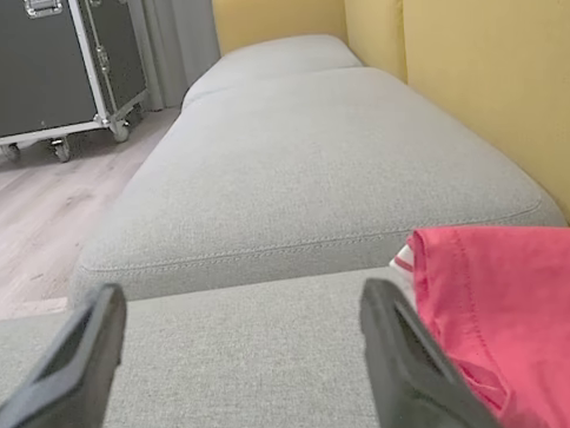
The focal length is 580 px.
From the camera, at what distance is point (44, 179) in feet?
7.962

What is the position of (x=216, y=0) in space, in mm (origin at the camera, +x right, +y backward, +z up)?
(-331, -2784, 1002)

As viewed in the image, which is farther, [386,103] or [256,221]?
[386,103]

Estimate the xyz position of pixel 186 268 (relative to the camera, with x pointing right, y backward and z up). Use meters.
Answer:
(-0.105, -0.605, -0.057)

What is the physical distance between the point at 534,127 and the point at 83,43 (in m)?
2.201

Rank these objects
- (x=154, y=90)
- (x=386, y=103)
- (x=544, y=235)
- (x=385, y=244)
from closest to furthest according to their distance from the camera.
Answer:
(x=544, y=235) < (x=385, y=244) < (x=386, y=103) < (x=154, y=90)

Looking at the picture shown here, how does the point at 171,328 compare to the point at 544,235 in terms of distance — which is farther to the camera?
the point at 171,328

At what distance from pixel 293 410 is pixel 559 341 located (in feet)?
0.409

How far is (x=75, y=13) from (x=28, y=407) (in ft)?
8.749

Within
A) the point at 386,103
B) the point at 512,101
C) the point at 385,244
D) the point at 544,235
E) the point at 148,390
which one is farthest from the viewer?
the point at 386,103

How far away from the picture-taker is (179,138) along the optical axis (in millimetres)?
1054

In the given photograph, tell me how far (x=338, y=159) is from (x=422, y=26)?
720mm

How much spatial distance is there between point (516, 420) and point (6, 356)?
331mm

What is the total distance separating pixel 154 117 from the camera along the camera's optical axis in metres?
3.384

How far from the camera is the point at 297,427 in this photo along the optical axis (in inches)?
10.69

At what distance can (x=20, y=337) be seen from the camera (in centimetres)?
41.2

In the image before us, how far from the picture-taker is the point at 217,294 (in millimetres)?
452

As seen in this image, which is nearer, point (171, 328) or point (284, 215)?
point (171, 328)

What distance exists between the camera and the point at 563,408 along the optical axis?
0.632 feet

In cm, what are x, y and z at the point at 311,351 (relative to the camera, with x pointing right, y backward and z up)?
(1.5, -33.3, -8.0)

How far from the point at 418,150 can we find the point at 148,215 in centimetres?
35.3

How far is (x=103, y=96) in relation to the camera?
2.587 metres

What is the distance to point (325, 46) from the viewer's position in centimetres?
220.5
